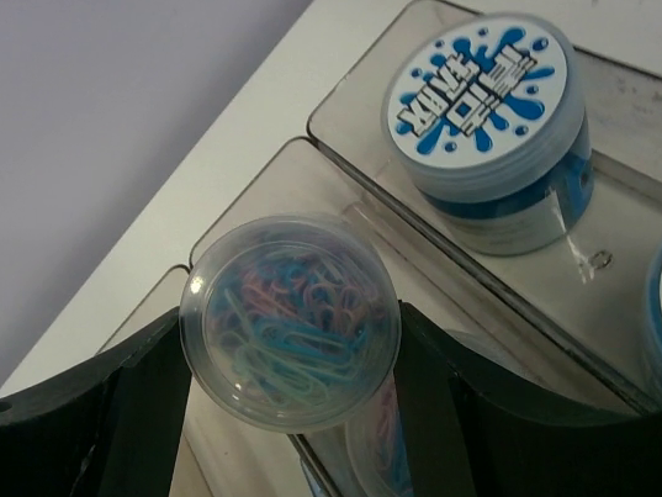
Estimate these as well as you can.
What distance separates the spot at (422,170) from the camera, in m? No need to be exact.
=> Around 0.16 metres
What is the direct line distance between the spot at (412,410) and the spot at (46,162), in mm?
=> Around 309 millimetres
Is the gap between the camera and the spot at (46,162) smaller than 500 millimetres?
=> Yes
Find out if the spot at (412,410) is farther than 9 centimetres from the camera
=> Yes
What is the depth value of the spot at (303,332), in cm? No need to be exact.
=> Around 12 centimetres
